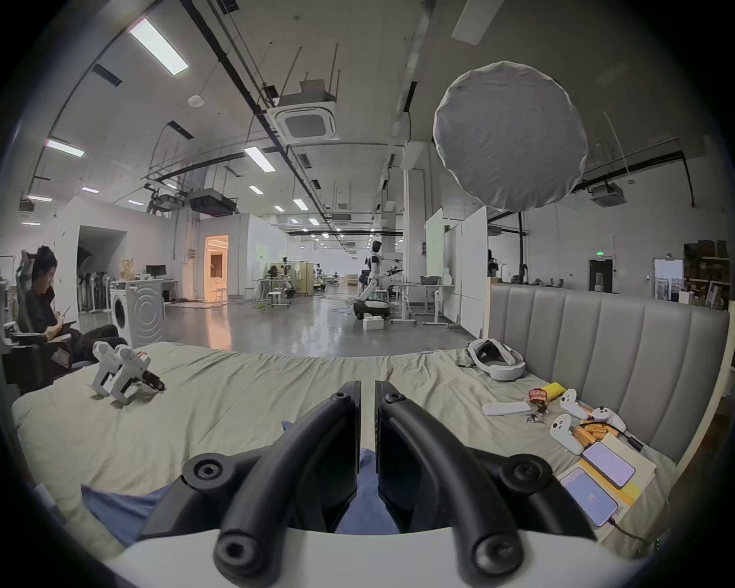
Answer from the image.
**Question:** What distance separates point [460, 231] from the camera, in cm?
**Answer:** 330.8

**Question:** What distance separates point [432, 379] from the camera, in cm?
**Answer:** 74.7

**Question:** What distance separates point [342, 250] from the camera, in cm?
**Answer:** 698.9

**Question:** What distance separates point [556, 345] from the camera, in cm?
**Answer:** 56.6

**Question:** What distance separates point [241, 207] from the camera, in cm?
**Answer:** 636.4

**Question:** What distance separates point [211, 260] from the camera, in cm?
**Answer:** 625.8

